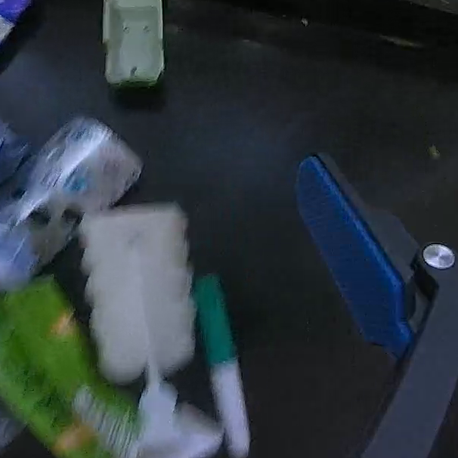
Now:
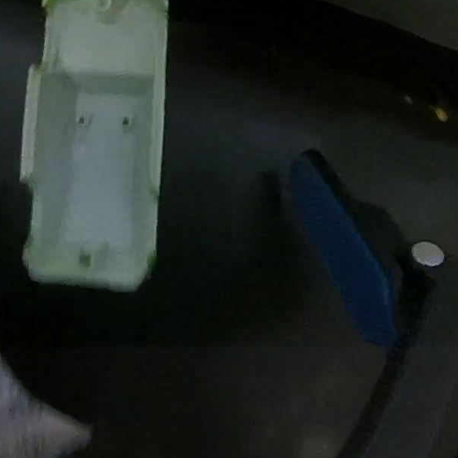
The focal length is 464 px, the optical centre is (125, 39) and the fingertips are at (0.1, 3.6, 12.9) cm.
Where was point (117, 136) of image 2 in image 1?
[142, 34]
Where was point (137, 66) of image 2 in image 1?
[149, 2]
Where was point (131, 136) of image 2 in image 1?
[148, 34]
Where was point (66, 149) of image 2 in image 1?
[121, 38]
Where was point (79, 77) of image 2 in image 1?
[124, 10]
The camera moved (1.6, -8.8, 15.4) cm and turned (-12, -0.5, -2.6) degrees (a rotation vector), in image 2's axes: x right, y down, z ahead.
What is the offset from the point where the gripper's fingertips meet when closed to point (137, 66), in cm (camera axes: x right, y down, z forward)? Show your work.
Same point in image 1: (149, 2)
Lens distortion: small
Without the rotation = (149, 2) rotated by (12, 0.5, 2.6) degrees = (158, -98)
Shift in y = -98 - 66 = -164 px
Pixels from centre = -98 - 39 = -137 px
Depth = (focal length * move down - pixels from centre * move ahead) / shift = (464 * (-8.8) - (-137) * 15.4) / (-164) = (-4083.2 - (-2109.8)) / (-164) = -1973.4 / (-164) = 12.0 cm
Right of the camera = (x - centre x) * depth / focal length = (137 - 125) * 12.0 / 464 = 0.3 cm
Down from the camera = (y - centre y) * depth / focal length = (66 - 39) * 12.0 / 464 = 0.7 cm
Offset = (right, down, depth) - fingertips = (0.3, 0.7, 12.0) - (0.1, 3.6, 12.9) = (0.2, -2.9, -0.9) cm
Between the fingers? no
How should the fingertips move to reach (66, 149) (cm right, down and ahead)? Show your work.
Same point in image 1: (121, 38)
Lens distortion: small
Without the rotation = (121, 38) rotated by (12, 0.5, 2.6) degrees = (127, -61)
Shift in y = -61 - 149 = -210 px
Pixels from centre = -61 - 39 = -100 px
Depth = (focal length * move down - pixels from centre * move ahead) / shift = (464 * (-8.8) - (-100) * 15.4) / (-210) = (-4083.2 - (-1540)) / (-210) = -2543.2 / (-210) = 12.1 cm
Right of the camera = (x - centre x) * depth / focal length = (66 - 125) * 12.1 / 464 = -1.5 cm
Down from the camera = (y - centre y) * depth / focal length = (149 - 39) * 12.1 / 464 = 2.9 cm
Offset = (right, down, depth) - fingertips = (-1.5, 2.9, 12.1) - (0.1, 3.6, 12.9) = (-1.6, -0.7, -0.8) cm
Between the fingers? yes
